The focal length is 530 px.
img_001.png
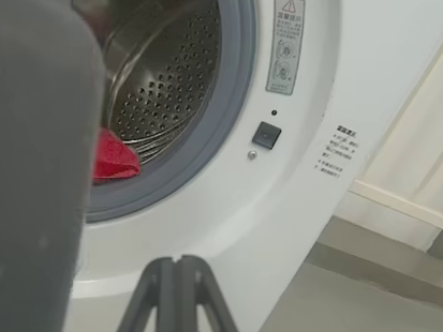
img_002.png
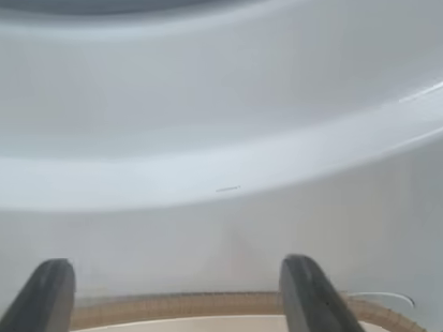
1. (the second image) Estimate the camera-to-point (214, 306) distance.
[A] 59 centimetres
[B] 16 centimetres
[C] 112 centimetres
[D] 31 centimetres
D
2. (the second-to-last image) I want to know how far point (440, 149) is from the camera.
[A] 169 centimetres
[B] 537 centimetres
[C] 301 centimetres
A
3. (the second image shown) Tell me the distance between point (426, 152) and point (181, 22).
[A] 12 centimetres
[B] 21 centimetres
A
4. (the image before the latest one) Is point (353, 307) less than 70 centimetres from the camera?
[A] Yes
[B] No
B
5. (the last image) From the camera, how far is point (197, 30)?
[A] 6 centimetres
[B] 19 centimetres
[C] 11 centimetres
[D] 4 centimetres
B
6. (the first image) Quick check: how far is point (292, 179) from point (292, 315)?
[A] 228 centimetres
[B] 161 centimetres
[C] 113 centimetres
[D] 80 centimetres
D
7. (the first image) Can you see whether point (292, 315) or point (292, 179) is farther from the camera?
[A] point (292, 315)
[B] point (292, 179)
A
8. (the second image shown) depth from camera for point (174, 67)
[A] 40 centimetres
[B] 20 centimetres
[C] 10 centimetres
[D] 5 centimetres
B
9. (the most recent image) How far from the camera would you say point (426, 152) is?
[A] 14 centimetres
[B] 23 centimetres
B
